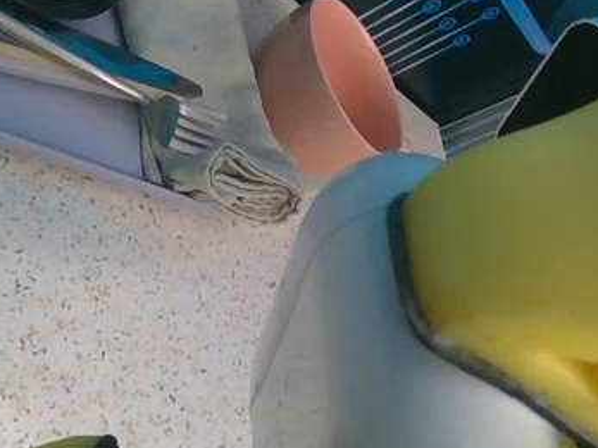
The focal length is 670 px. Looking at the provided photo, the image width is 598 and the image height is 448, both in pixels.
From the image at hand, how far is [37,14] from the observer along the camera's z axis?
304 millimetres

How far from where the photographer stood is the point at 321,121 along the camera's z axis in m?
0.411

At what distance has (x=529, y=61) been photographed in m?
0.759

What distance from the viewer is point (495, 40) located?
715mm

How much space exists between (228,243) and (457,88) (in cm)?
48.4

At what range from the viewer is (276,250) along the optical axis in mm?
437

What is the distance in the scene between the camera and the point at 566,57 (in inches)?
5.94

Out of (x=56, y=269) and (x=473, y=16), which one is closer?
(x=56, y=269)

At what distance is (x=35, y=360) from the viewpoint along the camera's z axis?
10.35 inches

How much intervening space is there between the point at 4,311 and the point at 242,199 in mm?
145

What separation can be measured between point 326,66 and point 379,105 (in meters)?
0.048

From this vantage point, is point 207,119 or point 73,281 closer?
point 73,281

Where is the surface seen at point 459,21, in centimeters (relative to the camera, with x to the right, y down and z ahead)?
(16.0, -20.2, 67.6)

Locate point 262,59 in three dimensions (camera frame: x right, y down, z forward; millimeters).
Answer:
(-23, -105, 429)

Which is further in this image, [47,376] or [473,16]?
[473,16]

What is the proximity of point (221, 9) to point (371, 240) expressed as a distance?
15.06 inches

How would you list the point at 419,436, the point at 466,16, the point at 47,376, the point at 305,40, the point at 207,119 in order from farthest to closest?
the point at 466,16 > the point at 305,40 > the point at 207,119 > the point at 47,376 > the point at 419,436

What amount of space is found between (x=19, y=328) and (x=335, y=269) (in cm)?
23.2

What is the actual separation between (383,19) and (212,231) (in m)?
0.361

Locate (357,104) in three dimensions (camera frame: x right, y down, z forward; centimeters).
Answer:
(4.3, -8.8, 49.4)

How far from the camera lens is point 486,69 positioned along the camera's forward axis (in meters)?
0.764

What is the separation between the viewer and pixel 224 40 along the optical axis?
0.411 meters

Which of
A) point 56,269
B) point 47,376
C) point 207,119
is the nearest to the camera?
point 47,376
